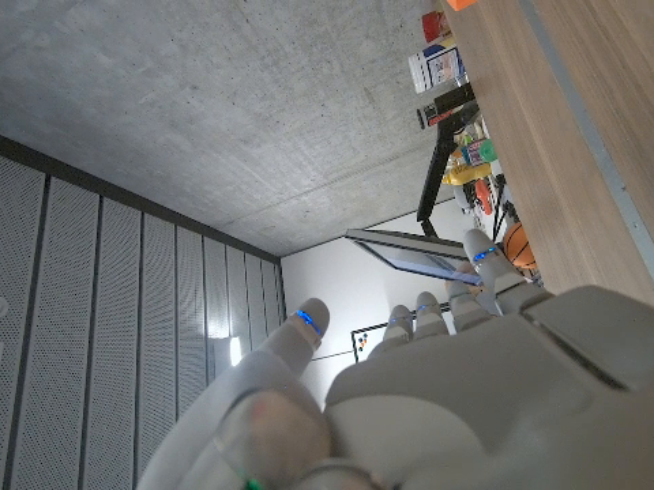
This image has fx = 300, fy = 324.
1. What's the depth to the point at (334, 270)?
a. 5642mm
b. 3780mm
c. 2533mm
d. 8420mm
c
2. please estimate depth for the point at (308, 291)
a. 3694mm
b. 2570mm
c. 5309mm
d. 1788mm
b
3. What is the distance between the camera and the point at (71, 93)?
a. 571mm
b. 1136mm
b
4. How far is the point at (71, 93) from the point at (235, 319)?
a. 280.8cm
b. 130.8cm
b
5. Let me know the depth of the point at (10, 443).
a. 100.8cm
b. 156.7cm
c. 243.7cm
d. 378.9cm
a
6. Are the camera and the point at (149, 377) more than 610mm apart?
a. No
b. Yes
b
